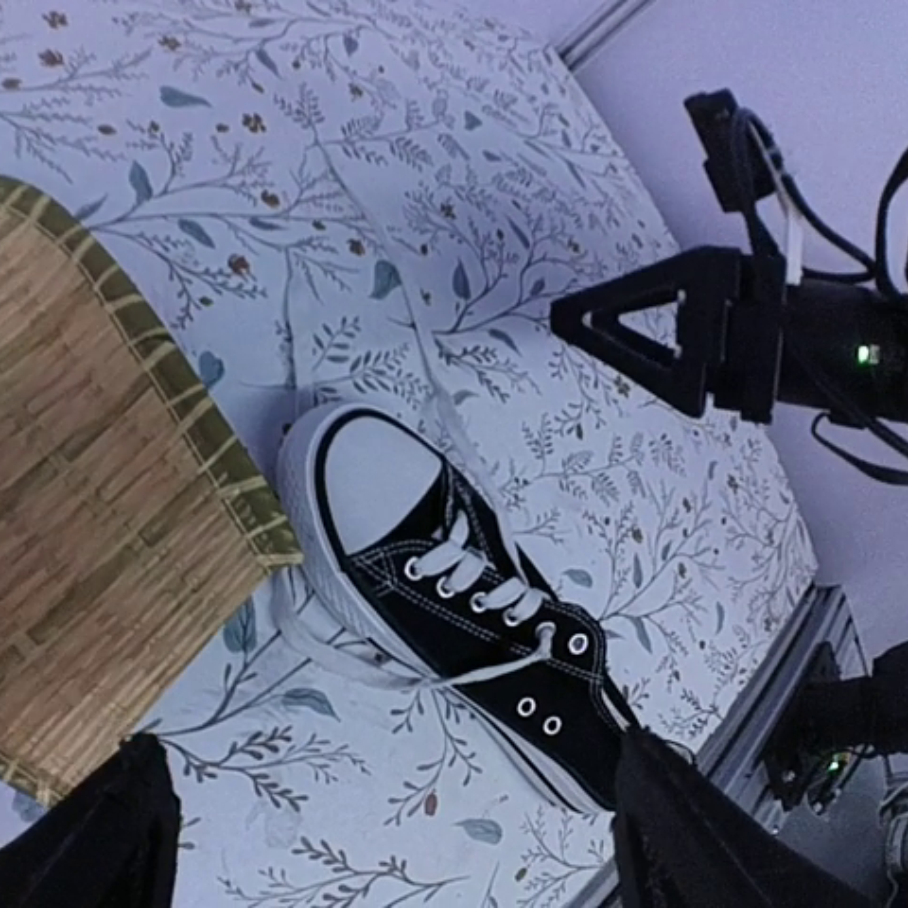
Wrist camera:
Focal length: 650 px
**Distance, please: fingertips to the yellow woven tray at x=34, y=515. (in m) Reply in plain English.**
Measured from the fingertips, the yellow woven tray is 0.166 meters away.

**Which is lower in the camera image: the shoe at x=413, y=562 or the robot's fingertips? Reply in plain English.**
In the camera image, the robot's fingertips appear lower than the shoe at x=413, y=562.

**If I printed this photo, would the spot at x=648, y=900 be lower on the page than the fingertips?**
Yes.

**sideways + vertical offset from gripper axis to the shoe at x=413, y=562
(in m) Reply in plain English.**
The sideways and vertical offset from the gripper's axis to the shoe at x=413, y=562 is 0.007 meters right and 0.062 meters down.

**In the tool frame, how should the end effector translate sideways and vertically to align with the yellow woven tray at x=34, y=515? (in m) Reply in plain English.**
To center the yellow woven tray at x=34, y=515 on the tool axis, the gripper moves 0.125 meters left and 0.021 meters down.

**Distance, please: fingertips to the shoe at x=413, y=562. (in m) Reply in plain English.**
Measured from the fingertips, the shoe at x=413, y=562 is 0.156 meters away.

